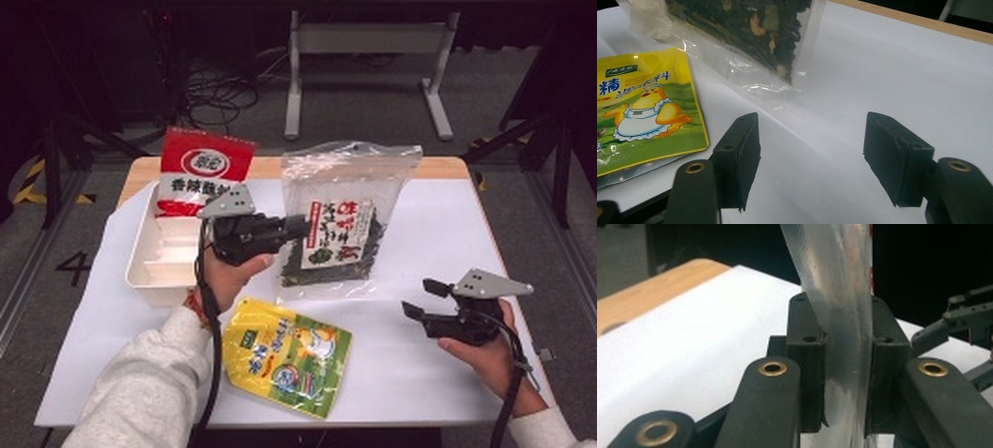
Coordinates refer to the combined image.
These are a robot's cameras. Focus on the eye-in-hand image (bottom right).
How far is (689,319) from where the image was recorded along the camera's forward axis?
0.42 metres

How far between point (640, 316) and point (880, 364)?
39.7 cm

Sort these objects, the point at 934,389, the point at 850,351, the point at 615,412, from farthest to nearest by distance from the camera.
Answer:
the point at 615,412 → the point at 850,351 → the point at 934,389

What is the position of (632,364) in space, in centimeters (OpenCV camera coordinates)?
(-16.7, 3.0, 34.7)

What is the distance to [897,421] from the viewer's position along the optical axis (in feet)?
0.28

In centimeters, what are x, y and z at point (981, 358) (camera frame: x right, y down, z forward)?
(26.0, 3.1, 43.9)

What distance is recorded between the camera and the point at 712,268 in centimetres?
59.3

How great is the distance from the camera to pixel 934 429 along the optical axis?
0.06m

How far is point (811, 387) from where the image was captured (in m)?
0.09

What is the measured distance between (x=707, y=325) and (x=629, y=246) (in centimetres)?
201.4

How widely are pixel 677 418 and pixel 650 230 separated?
1458 millimetres

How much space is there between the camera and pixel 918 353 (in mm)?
313

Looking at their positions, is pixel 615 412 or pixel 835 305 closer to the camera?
pixel 835 305

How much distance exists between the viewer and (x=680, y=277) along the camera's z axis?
0.55 meters

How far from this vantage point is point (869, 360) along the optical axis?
0.09m

